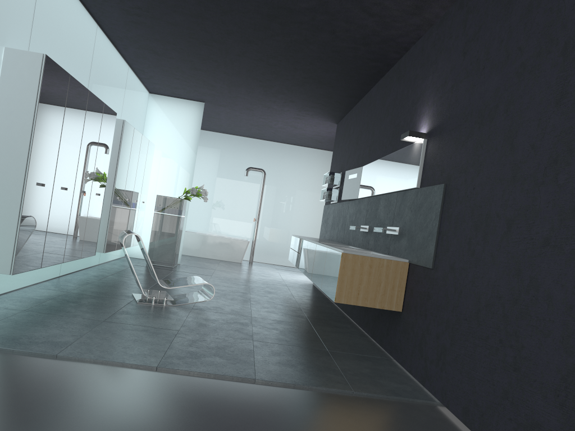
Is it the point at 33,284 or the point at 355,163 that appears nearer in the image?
the point at 33,284

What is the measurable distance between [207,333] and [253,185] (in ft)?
34.1

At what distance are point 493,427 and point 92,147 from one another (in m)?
5.83

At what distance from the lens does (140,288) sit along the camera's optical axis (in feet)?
20.8

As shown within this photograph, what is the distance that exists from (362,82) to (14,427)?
7124 mm

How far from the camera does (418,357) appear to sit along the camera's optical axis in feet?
15.4

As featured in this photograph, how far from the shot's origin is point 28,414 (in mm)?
2802

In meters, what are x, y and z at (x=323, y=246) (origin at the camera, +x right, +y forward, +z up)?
(0.46, 6.49, -0.26)

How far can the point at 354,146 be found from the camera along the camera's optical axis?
30.5ft

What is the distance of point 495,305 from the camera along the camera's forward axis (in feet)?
11.3

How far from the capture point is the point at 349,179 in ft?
28.6

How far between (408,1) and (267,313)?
4265 mm

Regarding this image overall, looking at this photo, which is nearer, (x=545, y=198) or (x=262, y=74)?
(x=545, y=198)

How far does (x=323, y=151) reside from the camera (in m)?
15.6

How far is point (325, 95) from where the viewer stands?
937 centimetres

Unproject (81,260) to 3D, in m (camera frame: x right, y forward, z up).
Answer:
(-3.43, 8.29, -0.56)

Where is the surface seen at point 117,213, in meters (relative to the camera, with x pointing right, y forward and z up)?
(-2.93, 8.59, 0.22)

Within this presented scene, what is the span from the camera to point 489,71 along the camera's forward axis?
4100 mm

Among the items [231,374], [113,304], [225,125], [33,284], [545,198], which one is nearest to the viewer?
[545,198]

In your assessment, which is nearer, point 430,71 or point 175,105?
point 430,71

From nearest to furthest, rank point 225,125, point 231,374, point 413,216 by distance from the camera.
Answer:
point 231,374 → point 413,216 → point 225,125

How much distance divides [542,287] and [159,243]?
8.77 m

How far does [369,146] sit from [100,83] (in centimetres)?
440
